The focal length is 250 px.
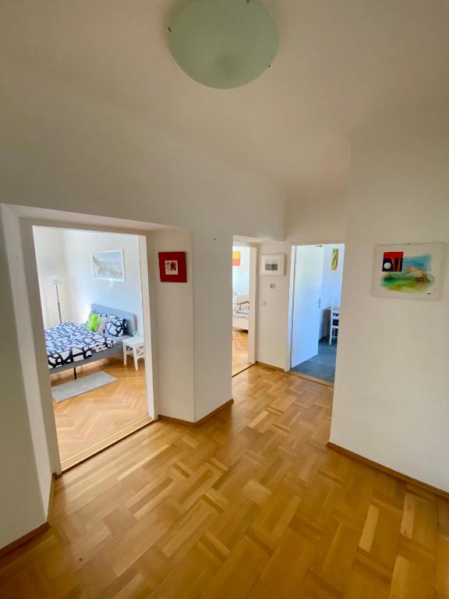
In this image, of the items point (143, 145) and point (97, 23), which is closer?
point (97, 23)

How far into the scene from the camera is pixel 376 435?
2172 mm

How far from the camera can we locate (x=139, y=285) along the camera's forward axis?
14.4ft

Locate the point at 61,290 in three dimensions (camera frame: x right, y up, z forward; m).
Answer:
(-4.11, 0.23, 6.20)

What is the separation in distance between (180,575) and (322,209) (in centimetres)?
371

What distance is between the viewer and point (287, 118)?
1.85 meters

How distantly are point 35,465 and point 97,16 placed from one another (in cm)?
251

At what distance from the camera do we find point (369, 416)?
220 centimetres

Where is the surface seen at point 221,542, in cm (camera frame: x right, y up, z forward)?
(-2, -158, 159)

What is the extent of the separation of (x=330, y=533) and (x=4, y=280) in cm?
262

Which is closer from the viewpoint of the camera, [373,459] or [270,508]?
[270,508]

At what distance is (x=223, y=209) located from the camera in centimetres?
262

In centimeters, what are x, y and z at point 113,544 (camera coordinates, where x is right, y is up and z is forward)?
(-72, -159, 159)

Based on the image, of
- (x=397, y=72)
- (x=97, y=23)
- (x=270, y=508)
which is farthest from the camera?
(x=270, y=508)

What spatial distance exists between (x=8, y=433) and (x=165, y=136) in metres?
2.40

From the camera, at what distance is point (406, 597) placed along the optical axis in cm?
134

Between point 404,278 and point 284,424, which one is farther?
point 284,424

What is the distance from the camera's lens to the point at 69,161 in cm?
158

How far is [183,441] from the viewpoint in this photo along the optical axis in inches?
97.8

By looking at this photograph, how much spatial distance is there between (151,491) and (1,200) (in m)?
2.26

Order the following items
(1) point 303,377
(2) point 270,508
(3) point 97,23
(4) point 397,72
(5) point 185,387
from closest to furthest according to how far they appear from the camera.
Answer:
1. (3) point 97,23
2. (4) point 397,72
3. (2) point 270,508
4. (5) point 185,387
5. (1) point 303,377

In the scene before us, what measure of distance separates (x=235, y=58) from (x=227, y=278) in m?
1.88

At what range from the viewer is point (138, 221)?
1.98m
